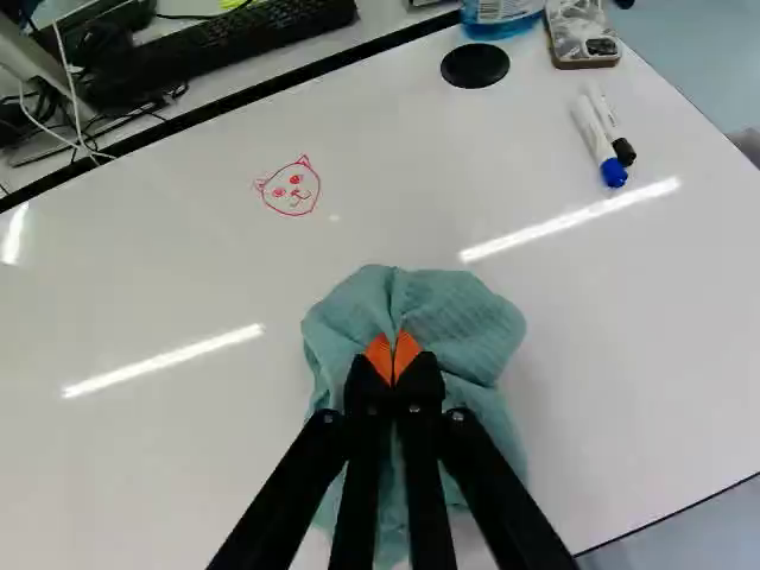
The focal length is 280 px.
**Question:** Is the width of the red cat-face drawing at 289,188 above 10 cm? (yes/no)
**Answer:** No

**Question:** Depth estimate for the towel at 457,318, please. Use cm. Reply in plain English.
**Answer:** 19.0 cm, roughly.

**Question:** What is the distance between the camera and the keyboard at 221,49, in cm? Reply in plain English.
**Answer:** Somewhere near 42.2 cm.

